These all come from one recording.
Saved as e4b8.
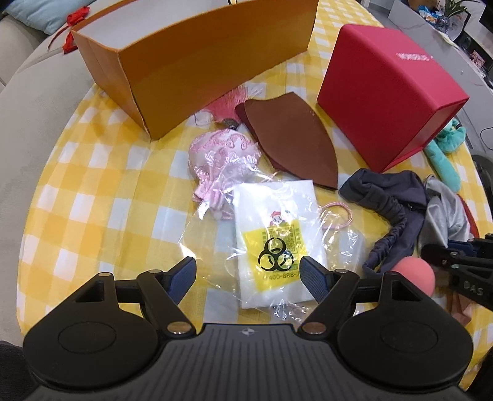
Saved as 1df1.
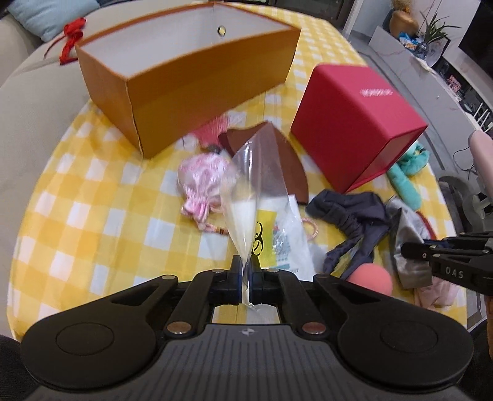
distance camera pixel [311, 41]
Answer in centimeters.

51.3 cm

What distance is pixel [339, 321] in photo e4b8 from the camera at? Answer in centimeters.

6.1 cm

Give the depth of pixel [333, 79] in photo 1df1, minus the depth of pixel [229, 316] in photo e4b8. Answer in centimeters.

4.0 cm

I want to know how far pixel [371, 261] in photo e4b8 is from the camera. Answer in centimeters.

16.2 cm

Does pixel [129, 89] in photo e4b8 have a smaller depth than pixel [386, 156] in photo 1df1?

yes

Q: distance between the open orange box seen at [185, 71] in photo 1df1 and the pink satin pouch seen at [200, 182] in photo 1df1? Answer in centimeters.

11.3 cm

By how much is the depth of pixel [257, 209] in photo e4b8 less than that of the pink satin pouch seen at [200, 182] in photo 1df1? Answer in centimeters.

3.9 cm

